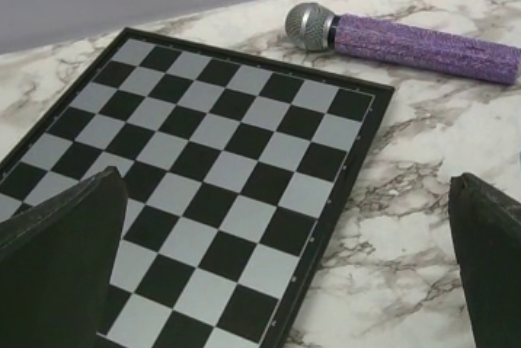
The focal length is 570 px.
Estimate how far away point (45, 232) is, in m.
0.106
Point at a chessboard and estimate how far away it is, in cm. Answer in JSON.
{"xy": [239, 150], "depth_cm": 51.1}
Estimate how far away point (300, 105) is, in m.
0.542
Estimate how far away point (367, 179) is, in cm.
50.3
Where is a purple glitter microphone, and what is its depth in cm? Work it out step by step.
Location: (355, 35)
Edges: (285, 21), (517, 72)
Span in pixels = sqrt((517 - 285)^2 + (72 - 21)^2) = 238 px
Real span: about 23.7 cm
Distance = focal length * real span / span in pixels = 570 * 23.7 / 238 = 56.8 cm
